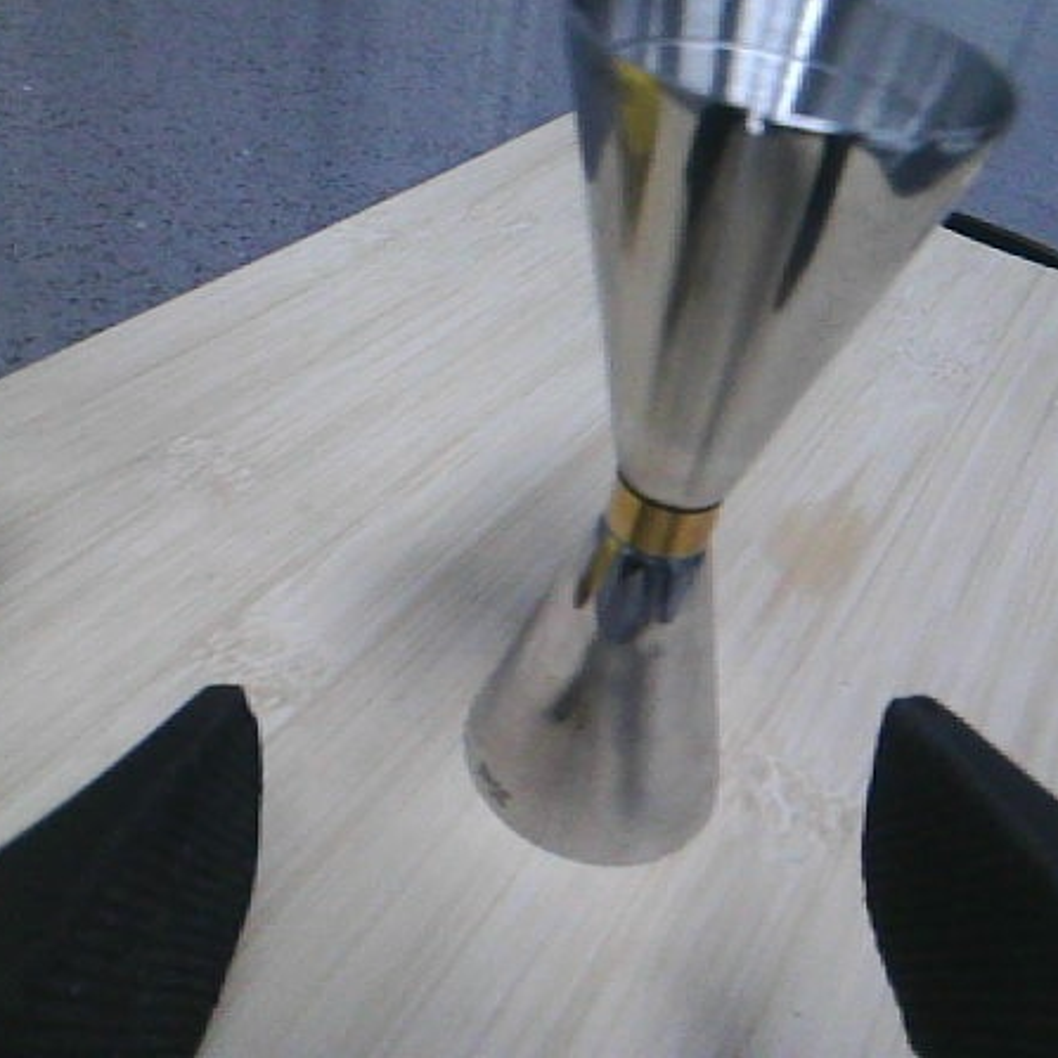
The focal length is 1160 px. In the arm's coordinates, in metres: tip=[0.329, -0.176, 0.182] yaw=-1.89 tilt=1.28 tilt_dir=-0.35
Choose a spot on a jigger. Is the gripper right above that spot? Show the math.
Jigger: pixel (779, 133)
Where the gripper would land: (503, 1040)
Error right in the image ≈ 0.009 m
Error up in the image ≈ 0.023 m
Image right, in the arm's axes = (cos(yaw), sin(yaw)) = (cos(-1.89), sin(-1.89)) = (-0.314, -0.949)
Image up, in the arm's axes = (-sin(yaw), cos(yaw)) = (0.949, -0.314)
Move = error right × image right + error up × image up = 0.009 × (-0.314, -0.949) + 0.023 × (0.949, -0.314) = (0.019, -0.016) m
New position = tip + move = (0.329, -0.176) + (0.019, -0.016) = (0.348, -0.192) m
Length of the move = √(0.019² + (-0.016)²) = 0.025 m
Lined up (within 0.02 m)? 0.025 ≥ 0.02, so no
